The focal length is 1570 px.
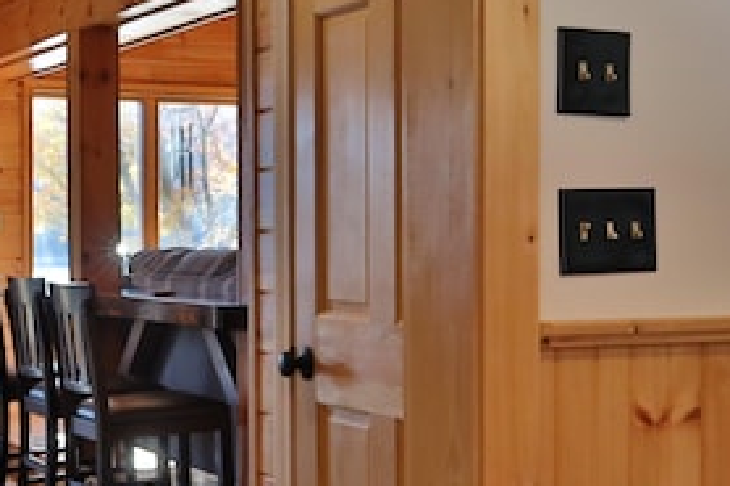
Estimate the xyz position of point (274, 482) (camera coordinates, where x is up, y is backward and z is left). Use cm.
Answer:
(-51, -334, 19)

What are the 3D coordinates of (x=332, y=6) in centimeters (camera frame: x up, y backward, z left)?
(47, -312, 7)

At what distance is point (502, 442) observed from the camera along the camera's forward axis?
7.72 feet

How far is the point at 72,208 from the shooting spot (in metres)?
7.21

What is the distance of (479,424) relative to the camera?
2338 mm

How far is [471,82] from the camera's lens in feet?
7.65

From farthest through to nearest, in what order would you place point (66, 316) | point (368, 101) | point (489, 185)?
point (66, 316) > point (368, 101) > point (489, 185)

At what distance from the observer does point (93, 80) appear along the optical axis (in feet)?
23.7

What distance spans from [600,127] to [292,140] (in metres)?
0.99

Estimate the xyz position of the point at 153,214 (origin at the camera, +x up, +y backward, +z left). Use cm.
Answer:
(18, -998, 135)

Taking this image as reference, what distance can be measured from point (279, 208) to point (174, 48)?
6.81m

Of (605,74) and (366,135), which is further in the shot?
(366,135)

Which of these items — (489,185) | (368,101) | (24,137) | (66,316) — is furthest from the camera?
(24,137)

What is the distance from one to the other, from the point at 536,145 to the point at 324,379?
0.94 meters

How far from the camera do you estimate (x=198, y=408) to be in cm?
518

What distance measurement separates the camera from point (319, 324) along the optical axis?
3178 mm

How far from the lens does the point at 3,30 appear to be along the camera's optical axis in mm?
8371

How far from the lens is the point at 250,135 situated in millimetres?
3599

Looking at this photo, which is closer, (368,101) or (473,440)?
(473,440)

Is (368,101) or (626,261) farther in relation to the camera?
(368,101)

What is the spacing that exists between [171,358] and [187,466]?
469 mm

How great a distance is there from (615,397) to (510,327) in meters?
0.24

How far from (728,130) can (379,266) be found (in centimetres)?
75
